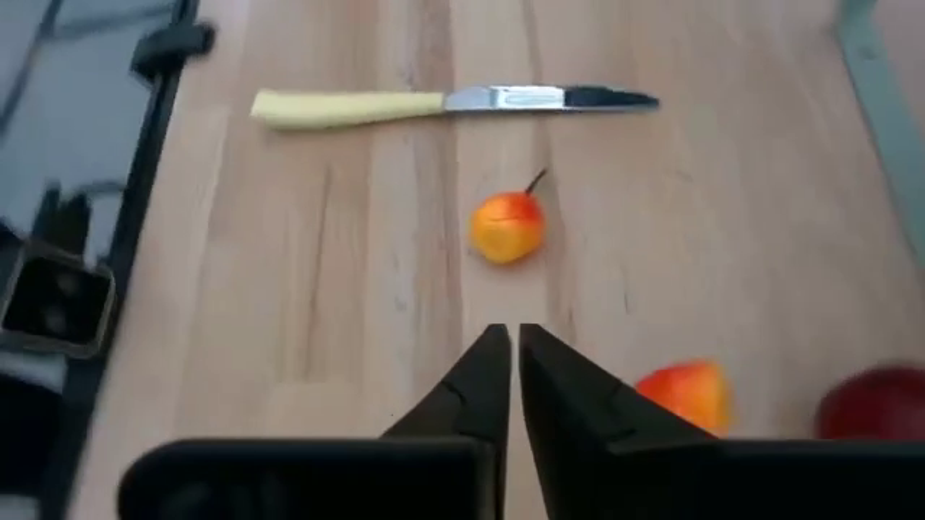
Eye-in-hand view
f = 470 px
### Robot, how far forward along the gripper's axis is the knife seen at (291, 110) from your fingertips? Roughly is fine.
Roughly 17cm.

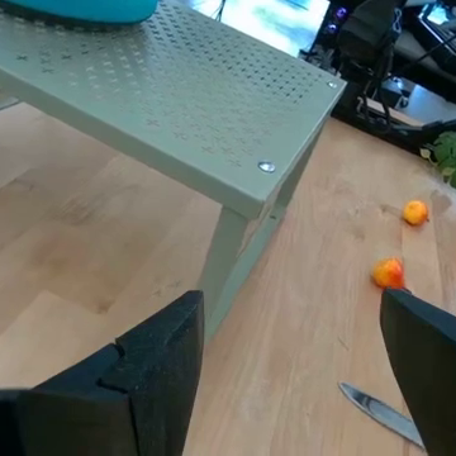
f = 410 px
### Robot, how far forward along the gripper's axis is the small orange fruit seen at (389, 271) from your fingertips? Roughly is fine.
Roughly 27cm.

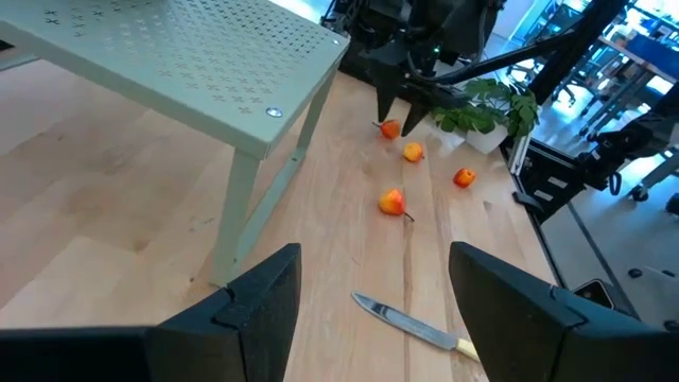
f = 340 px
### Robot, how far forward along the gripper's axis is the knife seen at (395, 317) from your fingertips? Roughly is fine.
Roughly 16cm.

